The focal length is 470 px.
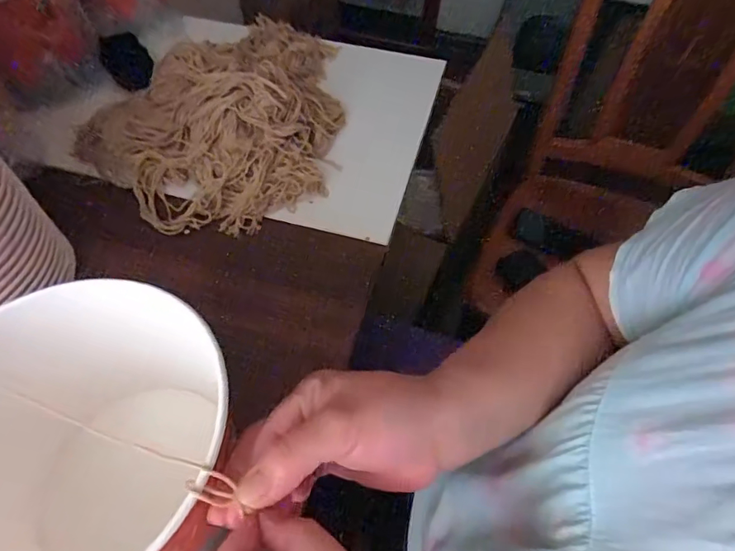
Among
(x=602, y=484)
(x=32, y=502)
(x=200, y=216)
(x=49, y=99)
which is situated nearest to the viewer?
(x=602, y=484)

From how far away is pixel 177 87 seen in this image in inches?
19.40

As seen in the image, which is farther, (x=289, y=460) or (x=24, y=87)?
(x=24, y=87)

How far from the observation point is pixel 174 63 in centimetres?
49.4

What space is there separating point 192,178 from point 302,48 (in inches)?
9.73

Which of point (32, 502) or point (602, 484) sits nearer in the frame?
point (602, 484)

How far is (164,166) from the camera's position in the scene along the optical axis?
482 millimetres

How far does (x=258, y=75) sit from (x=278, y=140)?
0.079 m

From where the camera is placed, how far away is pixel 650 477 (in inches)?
8.96

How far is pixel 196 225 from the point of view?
0.466 metres

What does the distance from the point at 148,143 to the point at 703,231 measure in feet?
1.610

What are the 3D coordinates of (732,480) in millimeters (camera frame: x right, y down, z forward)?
(153, 86, 202)

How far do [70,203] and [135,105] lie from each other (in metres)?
0.125

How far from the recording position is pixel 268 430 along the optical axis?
24.9 cm

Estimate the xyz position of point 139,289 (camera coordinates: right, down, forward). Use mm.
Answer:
(-134, 8, 278)

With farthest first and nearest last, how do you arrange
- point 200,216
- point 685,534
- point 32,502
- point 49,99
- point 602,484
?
point 49,99
point 200,216
point 32,502
point 602,484
point 685,534

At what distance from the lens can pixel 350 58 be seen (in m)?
0.702

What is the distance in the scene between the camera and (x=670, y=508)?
0.217 meters

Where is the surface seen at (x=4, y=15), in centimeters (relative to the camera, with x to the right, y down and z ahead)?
(-37.8, -27.2, 47.9)

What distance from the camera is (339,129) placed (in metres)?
0.546

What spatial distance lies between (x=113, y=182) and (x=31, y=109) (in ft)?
0.425

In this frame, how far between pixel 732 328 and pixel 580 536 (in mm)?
128
